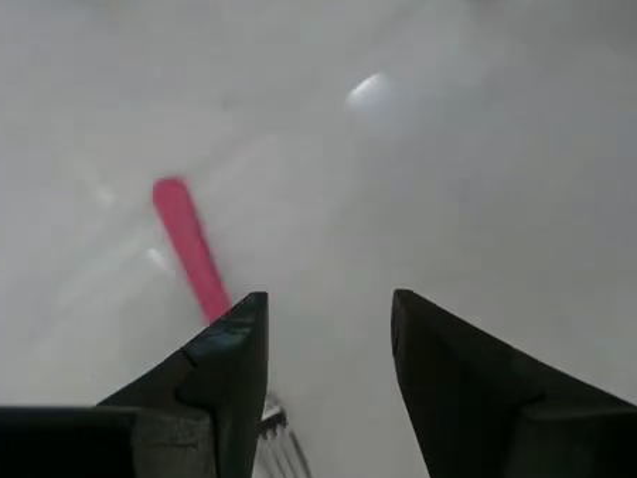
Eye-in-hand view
<question>If you edit the photo so the slim pink-handled metal fork seen at (279, 456) and the pink handle seen at (174, 207) trade places, would the pink handle seen at (174, 207) then be on the right or left of the slim pink-handled metal fork seen at (279, 456)?</question>
<answer>right</answer>
<question>If the gripper shifted slightly left, as seen from its camera, would its distance to the pink handle seen at (174, 207) become larger or smaller?</question>
<answer>smaller</answer>
